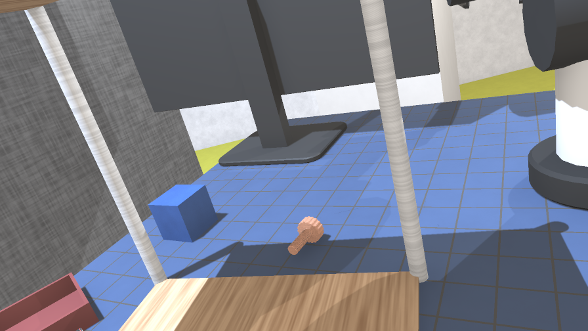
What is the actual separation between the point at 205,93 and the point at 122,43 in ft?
0.974

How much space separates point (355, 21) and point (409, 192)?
1.252 feet

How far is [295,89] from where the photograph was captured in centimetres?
73.6

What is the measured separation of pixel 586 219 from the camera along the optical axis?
15.59 inches

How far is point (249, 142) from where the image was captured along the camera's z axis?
0.848 meters

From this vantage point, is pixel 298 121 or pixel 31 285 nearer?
pixel 31 285

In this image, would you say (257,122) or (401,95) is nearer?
(257,122)

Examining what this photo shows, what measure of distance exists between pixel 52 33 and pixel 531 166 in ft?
1.614

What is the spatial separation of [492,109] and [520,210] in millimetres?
324

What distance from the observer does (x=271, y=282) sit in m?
0.419

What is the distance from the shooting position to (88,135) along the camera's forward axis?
402 mm

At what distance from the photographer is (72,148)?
85.3cm

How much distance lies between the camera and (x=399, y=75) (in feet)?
2.112

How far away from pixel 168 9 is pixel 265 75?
0.236 m

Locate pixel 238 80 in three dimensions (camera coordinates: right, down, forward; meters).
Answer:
(-0.104, -0.159, 0.781)

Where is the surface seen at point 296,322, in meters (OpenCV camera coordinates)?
(0.003, 0.135, 0.359)

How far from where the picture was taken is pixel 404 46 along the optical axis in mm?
621

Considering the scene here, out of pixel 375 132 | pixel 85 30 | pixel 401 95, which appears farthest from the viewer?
pixel 401 95

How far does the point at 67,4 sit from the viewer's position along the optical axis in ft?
2.812

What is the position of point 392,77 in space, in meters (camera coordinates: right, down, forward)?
(0.072, -0.064, 0.306)

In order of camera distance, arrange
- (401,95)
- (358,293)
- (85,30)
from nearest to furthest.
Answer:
1. (358,293)
2. (85,30)
3. (401,95)

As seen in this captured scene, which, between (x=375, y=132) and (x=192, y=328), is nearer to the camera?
(x=192, y=328)

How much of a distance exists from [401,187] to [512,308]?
125mm
